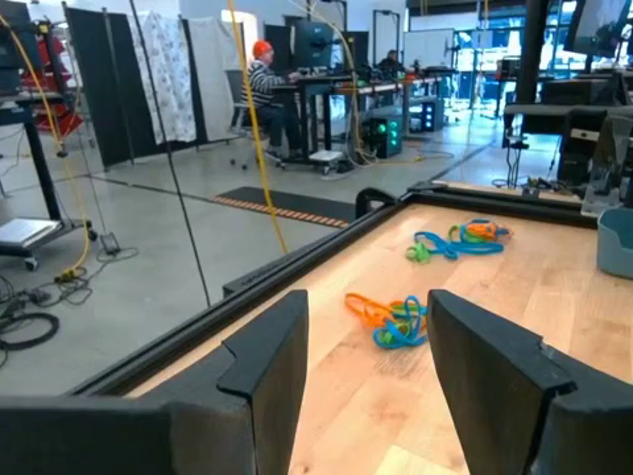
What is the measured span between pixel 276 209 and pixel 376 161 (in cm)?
191.5

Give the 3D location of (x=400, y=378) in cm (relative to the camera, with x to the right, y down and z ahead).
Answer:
(7.1, 11.8, 35.5)

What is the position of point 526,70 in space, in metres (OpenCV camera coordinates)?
(0.510, -0.404, 1.015)

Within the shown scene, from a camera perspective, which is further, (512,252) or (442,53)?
(442,53)

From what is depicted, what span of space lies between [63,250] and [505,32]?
4660mm

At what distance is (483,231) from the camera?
602mm

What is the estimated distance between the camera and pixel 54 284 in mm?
2528

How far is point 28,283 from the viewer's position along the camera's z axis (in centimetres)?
255.9

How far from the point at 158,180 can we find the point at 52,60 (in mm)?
1656

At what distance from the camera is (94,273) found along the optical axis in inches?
103.81

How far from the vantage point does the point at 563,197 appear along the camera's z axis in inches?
30.23

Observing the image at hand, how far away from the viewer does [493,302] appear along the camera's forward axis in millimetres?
460

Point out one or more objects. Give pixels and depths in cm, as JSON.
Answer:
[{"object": "person", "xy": [261, 91], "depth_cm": 452.3}]

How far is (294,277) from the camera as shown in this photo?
1.729ft

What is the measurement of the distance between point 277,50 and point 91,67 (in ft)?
6.33

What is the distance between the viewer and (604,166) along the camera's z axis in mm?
481

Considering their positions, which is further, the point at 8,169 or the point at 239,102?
the point at 239,102

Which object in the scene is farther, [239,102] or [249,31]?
[239,102]
